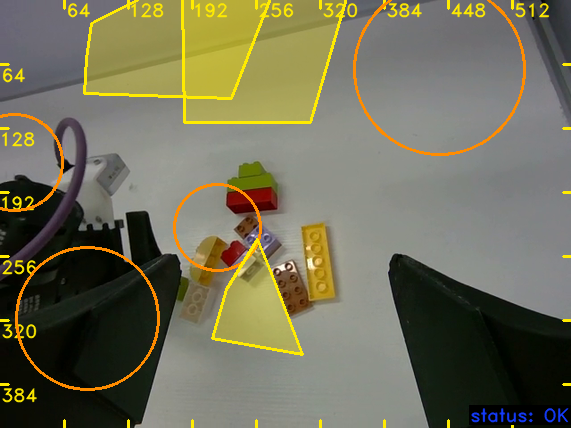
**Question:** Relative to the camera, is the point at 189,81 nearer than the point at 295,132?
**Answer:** no

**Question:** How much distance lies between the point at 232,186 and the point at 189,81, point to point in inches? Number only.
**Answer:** 10.4

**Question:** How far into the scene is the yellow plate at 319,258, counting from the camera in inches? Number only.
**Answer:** 17.2

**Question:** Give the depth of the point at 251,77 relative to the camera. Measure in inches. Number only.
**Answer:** 23.1

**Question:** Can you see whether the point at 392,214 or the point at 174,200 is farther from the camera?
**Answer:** point at 174,200

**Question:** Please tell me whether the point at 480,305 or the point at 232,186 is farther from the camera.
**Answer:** point at 232,186

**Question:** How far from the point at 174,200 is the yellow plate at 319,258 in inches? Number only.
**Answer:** 9.5

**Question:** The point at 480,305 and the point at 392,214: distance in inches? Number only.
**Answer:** 14.3

